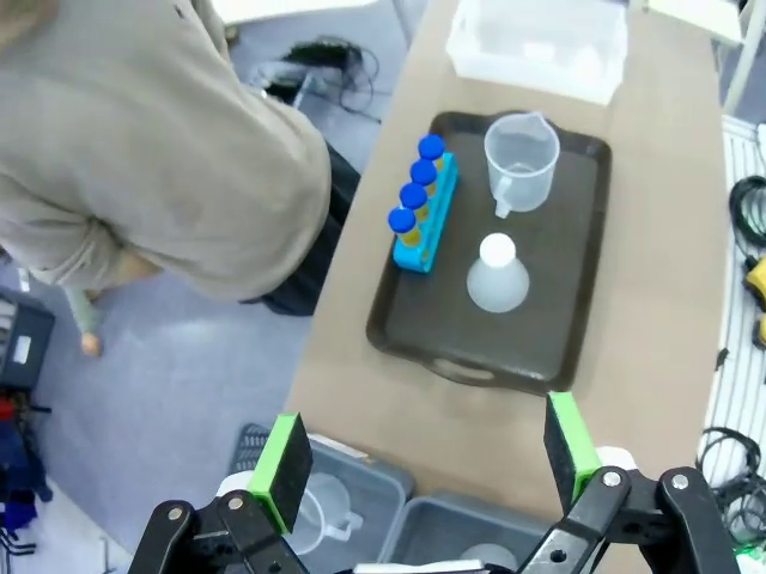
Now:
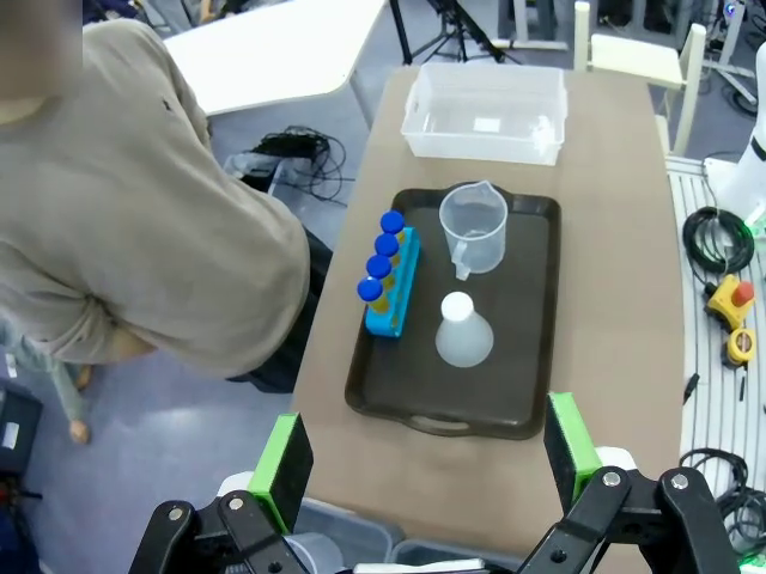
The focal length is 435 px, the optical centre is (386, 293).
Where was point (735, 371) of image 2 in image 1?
[763, 352]
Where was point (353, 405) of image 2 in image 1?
[374, 343]
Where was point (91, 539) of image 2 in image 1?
[98, 453]
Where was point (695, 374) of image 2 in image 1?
[725, 349]
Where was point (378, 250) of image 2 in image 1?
[414, 177]
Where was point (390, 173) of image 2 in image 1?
[430, 94]
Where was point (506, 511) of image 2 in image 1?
[523, 469]
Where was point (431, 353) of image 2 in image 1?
[461, 293]
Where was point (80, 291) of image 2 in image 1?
[82, 214]
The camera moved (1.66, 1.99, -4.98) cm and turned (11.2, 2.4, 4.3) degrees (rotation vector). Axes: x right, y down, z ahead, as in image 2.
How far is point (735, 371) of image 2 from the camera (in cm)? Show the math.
Match in image 1: (763, 352)
Lens distortion: too large to triangulate
Depth ≈ 61.6 cm
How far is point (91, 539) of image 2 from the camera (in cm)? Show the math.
Match in image 1: (98, 453)
Lens distortion: too large to triangulate
Depth ≈ 156.1 cm
